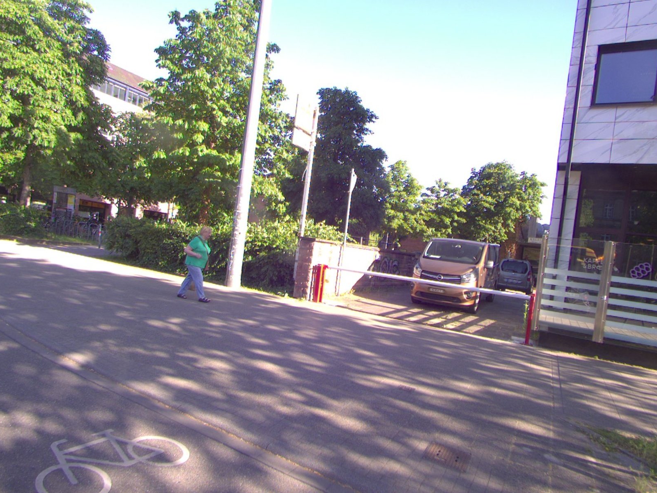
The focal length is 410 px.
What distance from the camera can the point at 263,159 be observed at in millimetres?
15309

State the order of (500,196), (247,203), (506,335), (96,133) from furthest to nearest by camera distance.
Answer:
1. (500,196)
2. (96,133)
3. (247,203)
4. (506,335)

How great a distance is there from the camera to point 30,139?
60.6 ft

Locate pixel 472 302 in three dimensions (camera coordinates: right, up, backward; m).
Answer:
(3.78, -1.41, -10.50)

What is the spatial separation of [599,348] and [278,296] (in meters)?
7.20

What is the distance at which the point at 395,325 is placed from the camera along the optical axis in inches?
335

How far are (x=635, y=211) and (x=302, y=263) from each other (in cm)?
1006

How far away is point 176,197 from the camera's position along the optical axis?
31.8 meters

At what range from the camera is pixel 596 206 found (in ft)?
39.7

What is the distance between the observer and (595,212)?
39.7 feet

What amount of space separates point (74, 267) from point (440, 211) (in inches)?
1126

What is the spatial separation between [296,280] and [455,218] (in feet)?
83.5

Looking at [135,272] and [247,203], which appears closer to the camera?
[247,203]

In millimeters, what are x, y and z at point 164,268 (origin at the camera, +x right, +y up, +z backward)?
(-5365, -694, -13441)

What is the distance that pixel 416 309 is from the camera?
1090 centimetres

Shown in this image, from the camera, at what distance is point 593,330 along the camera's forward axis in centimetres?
738

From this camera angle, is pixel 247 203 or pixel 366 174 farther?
pixel 366 174

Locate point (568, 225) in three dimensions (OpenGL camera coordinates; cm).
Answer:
(693, 58, -1148)

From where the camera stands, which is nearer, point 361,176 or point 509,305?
point 509,305

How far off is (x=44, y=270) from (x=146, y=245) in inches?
132

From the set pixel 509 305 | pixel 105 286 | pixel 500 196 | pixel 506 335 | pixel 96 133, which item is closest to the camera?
pixel 506 335

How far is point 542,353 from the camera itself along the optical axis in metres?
7.35

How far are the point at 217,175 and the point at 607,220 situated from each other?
11.9 meters
